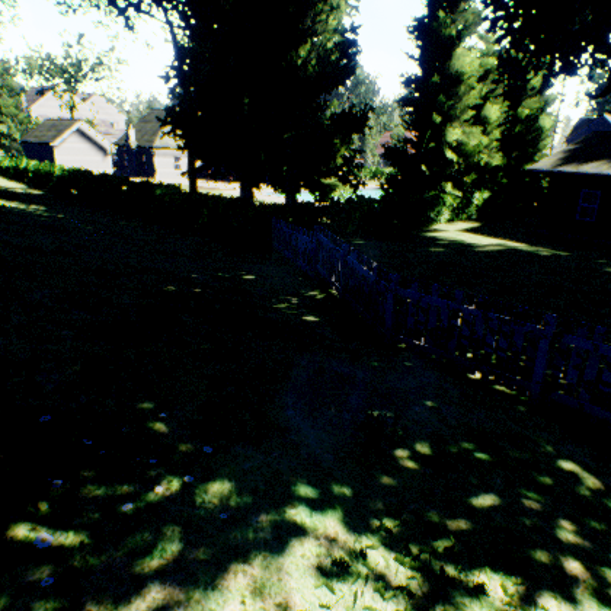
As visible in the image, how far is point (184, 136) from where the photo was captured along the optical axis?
3038cm

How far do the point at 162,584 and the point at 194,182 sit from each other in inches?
1183

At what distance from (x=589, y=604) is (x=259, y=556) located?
234 centimetres

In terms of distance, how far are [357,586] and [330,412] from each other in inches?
86.8

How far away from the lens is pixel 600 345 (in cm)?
530

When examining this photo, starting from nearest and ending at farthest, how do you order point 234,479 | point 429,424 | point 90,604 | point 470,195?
point 90,604 → point 234,479 → point 429,424 → point 470,195

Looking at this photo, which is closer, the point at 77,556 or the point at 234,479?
the point at 77,556

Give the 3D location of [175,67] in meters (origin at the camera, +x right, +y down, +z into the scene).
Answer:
(-7.39, -13.69, 27.96)

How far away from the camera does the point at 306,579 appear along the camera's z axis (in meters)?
2.98

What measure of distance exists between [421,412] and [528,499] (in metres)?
1.58

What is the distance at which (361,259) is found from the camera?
8812 millimetres

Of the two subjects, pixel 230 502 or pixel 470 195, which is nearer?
pixel 230 502

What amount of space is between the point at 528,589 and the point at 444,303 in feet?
13.9

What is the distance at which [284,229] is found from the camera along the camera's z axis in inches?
657

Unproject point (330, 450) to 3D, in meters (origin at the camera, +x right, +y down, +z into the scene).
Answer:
(0.26, 1.40, 4.41)

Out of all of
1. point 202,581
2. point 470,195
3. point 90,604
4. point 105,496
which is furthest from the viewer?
point 470,195

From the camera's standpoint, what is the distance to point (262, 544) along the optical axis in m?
3.21

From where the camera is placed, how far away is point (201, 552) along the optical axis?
310cm

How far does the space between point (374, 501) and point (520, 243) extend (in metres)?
22.5

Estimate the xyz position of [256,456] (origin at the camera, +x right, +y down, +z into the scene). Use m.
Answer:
(-0.41, 1.34, 4.11)

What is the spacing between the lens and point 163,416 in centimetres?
458

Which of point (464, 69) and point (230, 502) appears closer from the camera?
point (230, 502)

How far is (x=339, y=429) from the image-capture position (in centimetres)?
480
